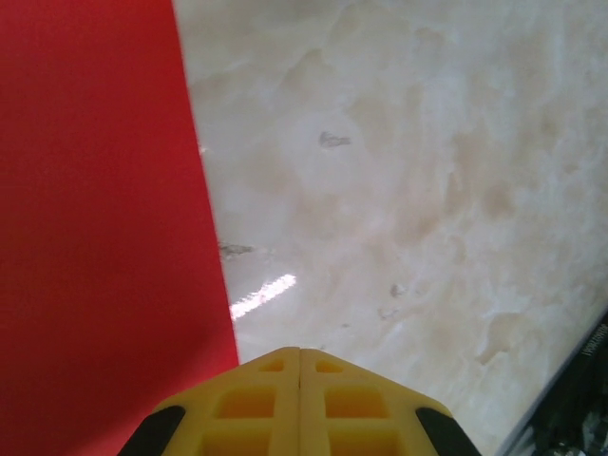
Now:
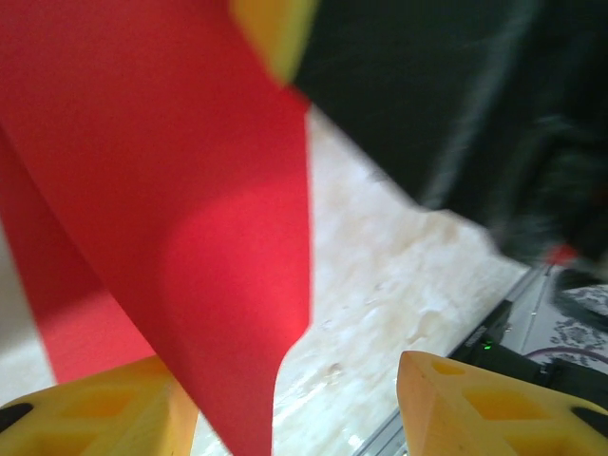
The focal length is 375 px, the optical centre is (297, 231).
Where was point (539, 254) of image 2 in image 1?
moved
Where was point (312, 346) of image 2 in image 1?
hidden
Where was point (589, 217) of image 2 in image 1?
moved
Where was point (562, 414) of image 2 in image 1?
on the gripper
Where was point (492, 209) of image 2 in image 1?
moved
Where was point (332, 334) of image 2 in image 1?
hidden
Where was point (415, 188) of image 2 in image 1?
moved
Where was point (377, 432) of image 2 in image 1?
out of view
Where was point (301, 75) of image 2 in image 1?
moved
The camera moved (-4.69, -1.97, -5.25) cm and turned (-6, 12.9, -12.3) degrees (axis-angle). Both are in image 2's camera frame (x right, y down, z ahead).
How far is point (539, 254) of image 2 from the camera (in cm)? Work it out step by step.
In image 1: it moved, so can't triangulate
Estimated depth ≈ 6.5 cm
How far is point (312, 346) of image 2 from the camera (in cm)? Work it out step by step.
In image 1: hidden, so can't triangulate
Estimated depth ≈ 19.1 cm
